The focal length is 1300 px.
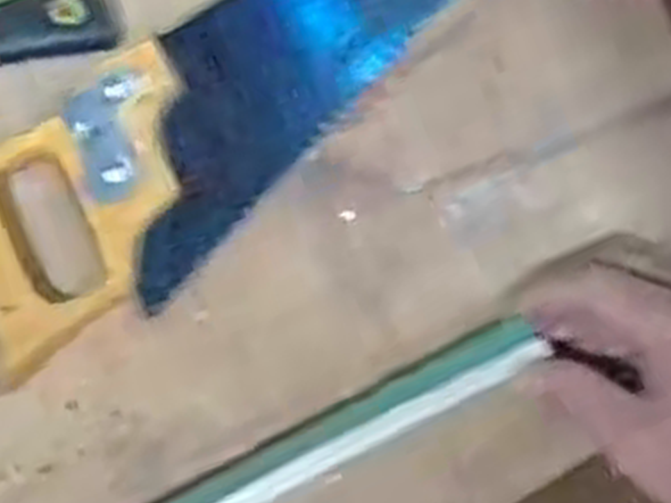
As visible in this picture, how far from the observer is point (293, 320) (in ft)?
1.909

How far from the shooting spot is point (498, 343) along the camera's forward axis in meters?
0.566

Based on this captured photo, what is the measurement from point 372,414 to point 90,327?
12.9 cm

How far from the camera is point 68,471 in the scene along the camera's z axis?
0.561m

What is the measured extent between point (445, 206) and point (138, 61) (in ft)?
0.508

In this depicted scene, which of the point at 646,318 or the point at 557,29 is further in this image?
the point at 557,29

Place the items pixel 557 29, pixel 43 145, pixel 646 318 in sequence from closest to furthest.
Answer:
1. pixel 646 318
2. pixel 43 145
3. pixel 557 29

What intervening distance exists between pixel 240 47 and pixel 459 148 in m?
0.112

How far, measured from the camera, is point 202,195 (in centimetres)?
57.9

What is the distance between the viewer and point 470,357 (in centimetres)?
56.8

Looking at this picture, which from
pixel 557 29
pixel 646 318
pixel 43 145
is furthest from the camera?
pixel 557 29

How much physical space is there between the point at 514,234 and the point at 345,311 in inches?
3.38

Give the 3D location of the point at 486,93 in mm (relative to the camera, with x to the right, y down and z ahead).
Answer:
(71, -75, 617)

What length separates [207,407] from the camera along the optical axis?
22.45 inches

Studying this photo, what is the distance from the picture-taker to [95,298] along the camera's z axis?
56.8 cm

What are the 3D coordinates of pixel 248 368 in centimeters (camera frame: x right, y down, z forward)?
(-3.9, 5.1, 57.6)

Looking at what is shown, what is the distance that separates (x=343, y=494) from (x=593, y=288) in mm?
137

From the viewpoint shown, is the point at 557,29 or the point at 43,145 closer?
the point at 43,145

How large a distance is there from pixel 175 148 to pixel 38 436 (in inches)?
5.52

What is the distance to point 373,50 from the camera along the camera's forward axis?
608 mm

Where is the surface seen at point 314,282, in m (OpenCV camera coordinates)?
(-0.010, 0.014, 0.585)

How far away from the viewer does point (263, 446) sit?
0.573 m
